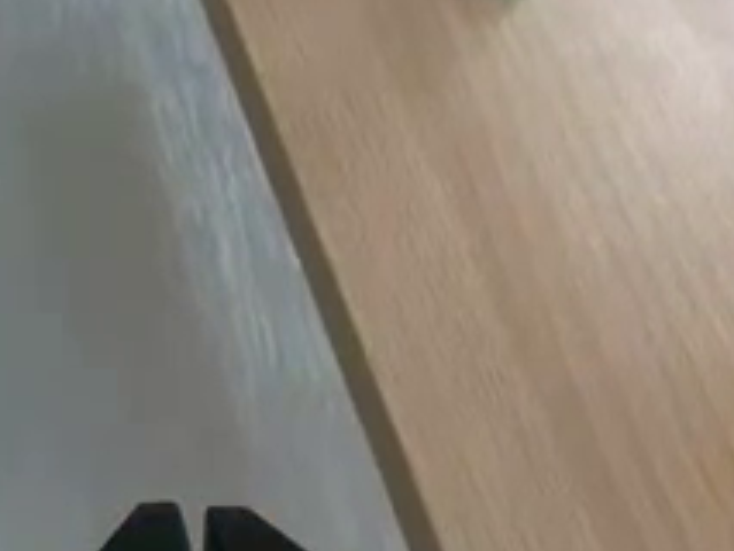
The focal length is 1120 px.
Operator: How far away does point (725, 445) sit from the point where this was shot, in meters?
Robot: 0.242m
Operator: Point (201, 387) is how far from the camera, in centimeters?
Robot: 37.1cm
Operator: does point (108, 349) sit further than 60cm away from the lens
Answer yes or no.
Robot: no
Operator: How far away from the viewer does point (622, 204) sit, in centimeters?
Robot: 26.7cm
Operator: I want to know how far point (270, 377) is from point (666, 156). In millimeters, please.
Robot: 155mm
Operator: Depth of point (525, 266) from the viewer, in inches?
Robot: 9.8in
